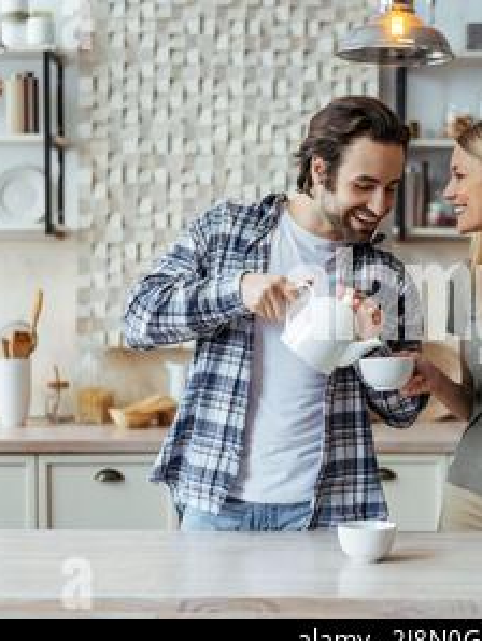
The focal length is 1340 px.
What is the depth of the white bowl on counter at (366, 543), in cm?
210.7
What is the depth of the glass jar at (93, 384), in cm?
427.0
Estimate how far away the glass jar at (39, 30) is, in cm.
419.5
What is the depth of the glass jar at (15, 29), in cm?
421.5
